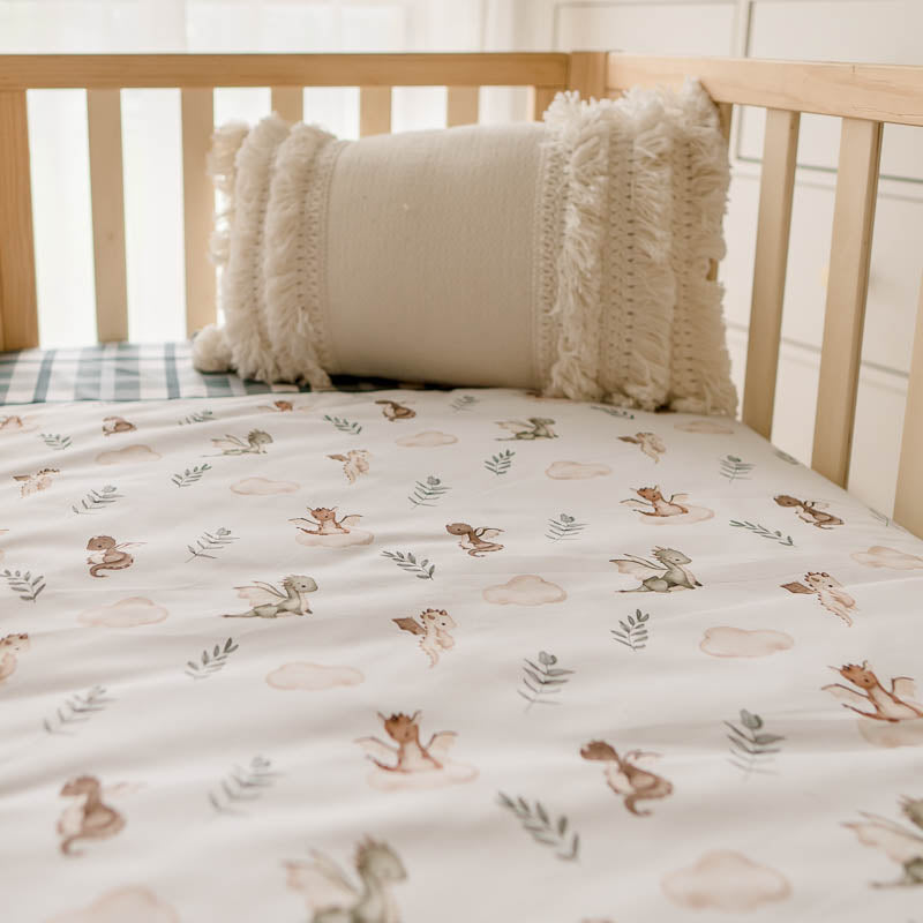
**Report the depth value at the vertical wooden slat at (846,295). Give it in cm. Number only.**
148

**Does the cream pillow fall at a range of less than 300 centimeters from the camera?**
yep

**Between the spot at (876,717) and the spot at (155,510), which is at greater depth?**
spot at (155,510)

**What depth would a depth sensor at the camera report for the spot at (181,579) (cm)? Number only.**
120

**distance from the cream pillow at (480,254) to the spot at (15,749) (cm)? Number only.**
80

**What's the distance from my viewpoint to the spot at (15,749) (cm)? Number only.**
98

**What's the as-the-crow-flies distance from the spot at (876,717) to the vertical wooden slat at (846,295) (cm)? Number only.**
53

